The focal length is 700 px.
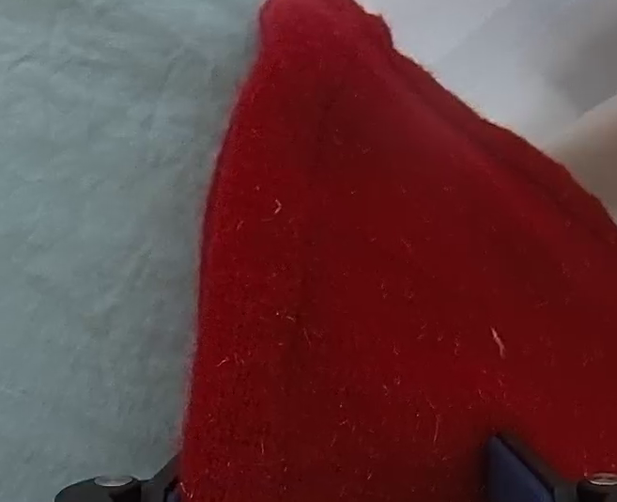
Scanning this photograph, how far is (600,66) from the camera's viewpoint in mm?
322

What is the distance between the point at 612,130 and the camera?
1.078ft

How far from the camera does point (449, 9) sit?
0.325 meters

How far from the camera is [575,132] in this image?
1.124 feet

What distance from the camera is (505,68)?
339mm

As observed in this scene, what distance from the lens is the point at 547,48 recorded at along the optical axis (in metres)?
0.325
